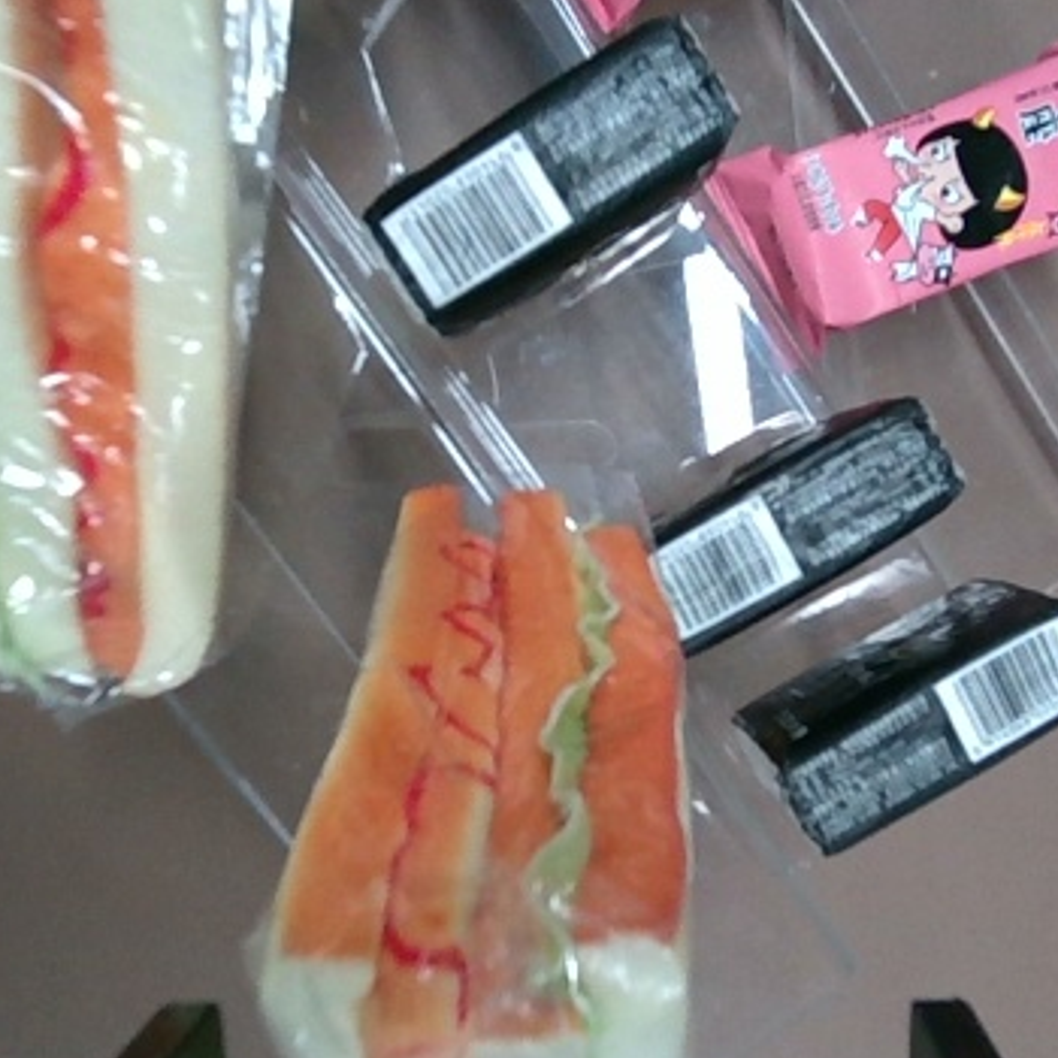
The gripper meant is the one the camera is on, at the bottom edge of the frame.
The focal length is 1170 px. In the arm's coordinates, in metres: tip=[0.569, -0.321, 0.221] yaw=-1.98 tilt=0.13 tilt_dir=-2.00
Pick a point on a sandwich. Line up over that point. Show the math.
Sandwich: pixel (494, 869)
Spot straight below the gripper: (578, 1012)
Error right in the image ~ -0.010 m
Error up in the image ~ 0.026 m
Image right, in the arm's axes = (cos(yaw), sin(yaw)) = (cos(-1.98), sin(-1.98)) = (-0.398, -0.917)
Image up, in the arm's axes = (-sin(yaw), cos(yaw)) = (0.917, -0.398)
Move = error right * image right + error up * image up = -0.010 * (-0.398, -0.917) + 0.026 * (0.917, -0.398) = (0.028, -0.001) m
New position = tip + move = (0.569, -0.321) + (0.028, -0.001) = (0.597, -0.322) m
Length of the move = sqrt(0.028**2 + (-0.001)**2) = 0.028 m
Lined up to begin with (within 0.02 m)? 0.028 >= 0.02, so no
